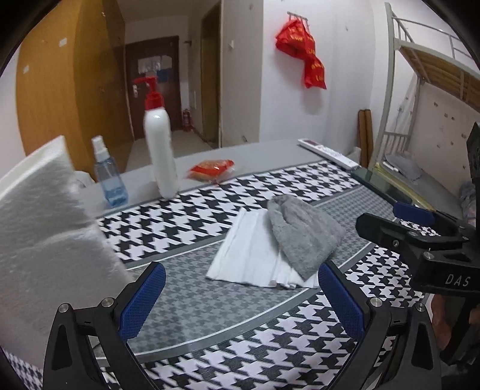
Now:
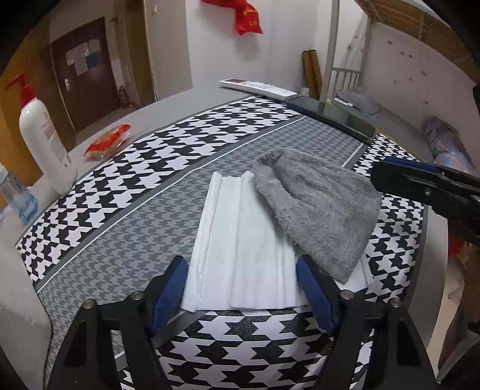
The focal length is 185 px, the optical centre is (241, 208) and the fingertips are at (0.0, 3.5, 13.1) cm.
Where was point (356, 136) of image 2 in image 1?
[393, 204]
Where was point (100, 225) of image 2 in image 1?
[217, 235]
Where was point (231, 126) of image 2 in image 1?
[313, 186]
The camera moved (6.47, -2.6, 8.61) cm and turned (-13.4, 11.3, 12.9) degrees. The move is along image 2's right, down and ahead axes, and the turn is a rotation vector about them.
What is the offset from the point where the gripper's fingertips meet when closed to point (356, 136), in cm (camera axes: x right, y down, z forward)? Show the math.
In image 1: (393, 204)
Lens distortion: too large to triangulate
Depth ≈ 23.3 cm
Right of the camera ≈ 18.1 cm
Down from the camera ≈ -11.5 cm
From the fingertips = (right, down, depth) - fingertips = (18.1, -11.5, 23.3) - (0.0, 3.5, 13.1) = (18.1, -15.0, 10.2) cm
If I closed now, would that point be between the fingertips? no
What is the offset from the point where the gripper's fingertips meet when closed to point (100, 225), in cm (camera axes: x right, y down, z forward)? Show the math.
In image 1: (217, 235)
Lens distortion: too large to triangulate
Depth ≈ 14.3 cm
Right of the camera ≈ -14.0 cm
Down from the camera ≈ 1.7 cm
From the fingertips = (right, down, depth) - fingertips = (-14.0, 1.7, 14.3) - (0.0, 3.5, 13.1) = (-14.0, -1.8, 1.2) cm
If I closed now, would that point be between the fingertips? no
